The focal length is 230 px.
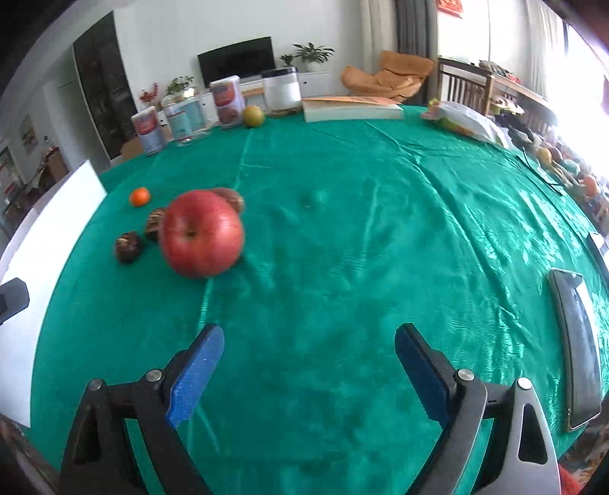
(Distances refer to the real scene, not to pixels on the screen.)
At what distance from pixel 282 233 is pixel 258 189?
0.282 feet

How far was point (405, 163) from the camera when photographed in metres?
0.275

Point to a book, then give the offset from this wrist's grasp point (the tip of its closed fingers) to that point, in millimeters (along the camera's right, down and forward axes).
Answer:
[352, 110], offset (88, -338, 263)

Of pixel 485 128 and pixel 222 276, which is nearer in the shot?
pixel 222 276

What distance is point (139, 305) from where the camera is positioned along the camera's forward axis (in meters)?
0.174

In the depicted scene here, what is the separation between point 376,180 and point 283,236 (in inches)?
5.20

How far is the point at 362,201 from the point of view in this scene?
229 mm

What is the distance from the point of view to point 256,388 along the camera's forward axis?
0.127 metres

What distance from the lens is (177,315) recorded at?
6.52 inches

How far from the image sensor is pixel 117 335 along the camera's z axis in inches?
6.09

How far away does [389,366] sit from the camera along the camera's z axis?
0.129 metres

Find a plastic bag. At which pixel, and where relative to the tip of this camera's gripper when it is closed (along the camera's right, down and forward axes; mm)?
(463, 117), offset (309, -323, 196)

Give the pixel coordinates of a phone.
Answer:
(579, 354)

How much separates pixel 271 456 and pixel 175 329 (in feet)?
0.384

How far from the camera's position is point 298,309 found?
0.161 metres

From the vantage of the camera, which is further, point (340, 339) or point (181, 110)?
point (181, 110)

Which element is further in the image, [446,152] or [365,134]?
[365,134]

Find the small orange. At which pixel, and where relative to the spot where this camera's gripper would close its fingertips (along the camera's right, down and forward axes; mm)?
(140, 196), offset (-249, -132, 144)

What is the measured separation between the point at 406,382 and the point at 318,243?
129mm

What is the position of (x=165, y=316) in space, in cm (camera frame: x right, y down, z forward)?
(-11.8, 4.6, 16.5)

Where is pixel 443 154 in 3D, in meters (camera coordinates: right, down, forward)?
(0.210, -0.165, 0.292)

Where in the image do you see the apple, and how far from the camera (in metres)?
(201, 232), 0.147 metres
